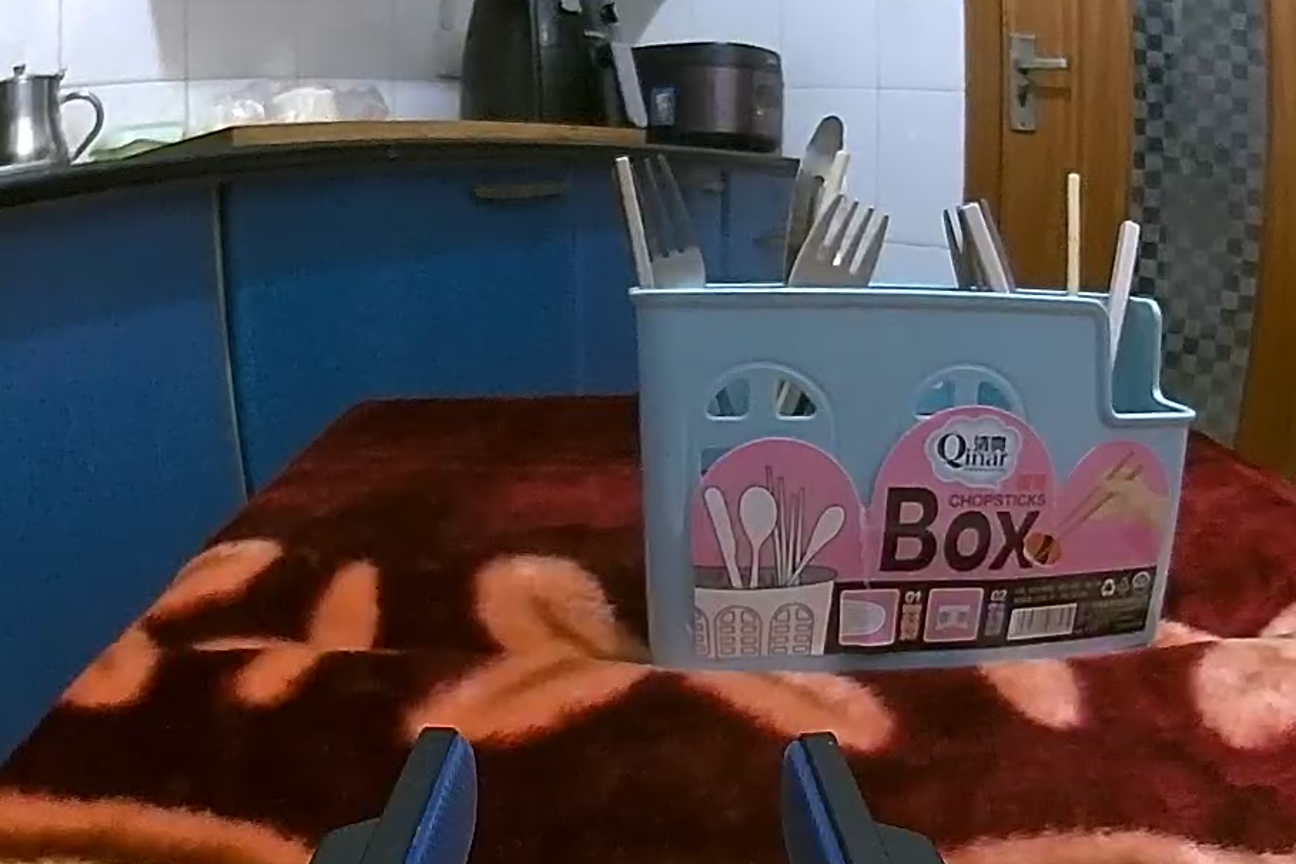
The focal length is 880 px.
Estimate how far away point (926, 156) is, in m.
1.453
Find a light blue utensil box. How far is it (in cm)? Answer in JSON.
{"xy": [873, 478], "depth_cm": 25.1}
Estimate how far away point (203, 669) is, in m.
0.260
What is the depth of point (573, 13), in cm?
115.6
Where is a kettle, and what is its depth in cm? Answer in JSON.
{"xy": [26, 104], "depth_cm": 72.9}
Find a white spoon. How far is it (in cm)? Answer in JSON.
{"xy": [754, 504], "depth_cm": 25.4}
